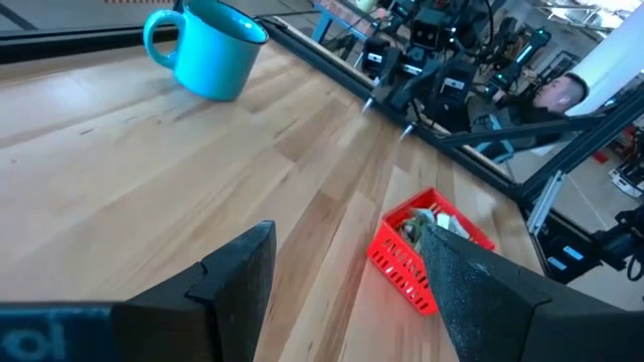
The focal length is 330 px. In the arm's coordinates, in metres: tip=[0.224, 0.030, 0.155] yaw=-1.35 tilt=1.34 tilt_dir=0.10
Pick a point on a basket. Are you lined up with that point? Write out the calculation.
Basket: pixel (397, 250)
Spot straight below the gripper: below the picture
Gap right in the picture ≈ 0.137 m
Gap up in the picture ≈ 0.157 m
Picture right, in the arm's axes = (cos(yaw), sin(yaw)) = (cos(-1.35), sin(-1.35)) = (0.219, -0.976)
Picture up, in the arm's axes = (-sin(yaw), cos(yaw)) = (0.976, 0.219)
Move = gap right × picture right + gap up × picture up = 0.137 × (0.219, -0.976) + 0.157 × (0.976, 0.219) = (0.183, -0.099) m
Target = tip + move = (0.224, 0.030) + (0.183, -0.099) = (0.407, -0.069) m
Length of the move = √(0.183² + (-0.099)²) = 0.208 m
Lined up (within 0.02 m)? 0.208 ≥ 0.02, so no
